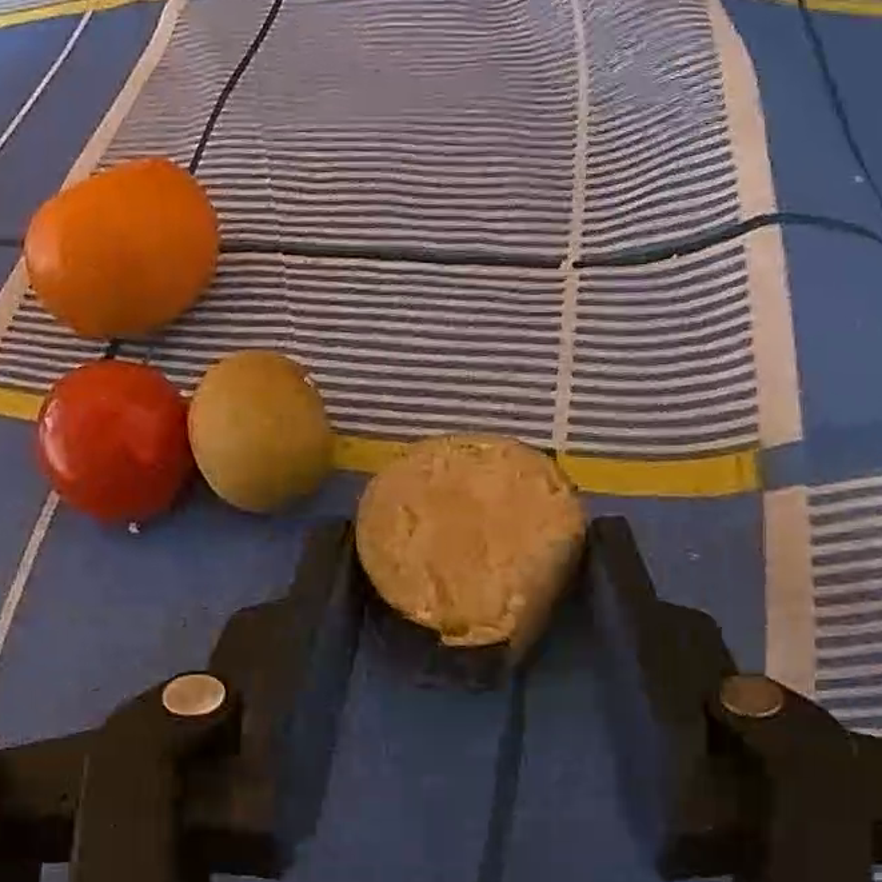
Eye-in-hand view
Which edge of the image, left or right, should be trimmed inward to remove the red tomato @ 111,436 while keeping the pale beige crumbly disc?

left

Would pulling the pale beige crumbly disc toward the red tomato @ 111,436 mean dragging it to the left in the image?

yes

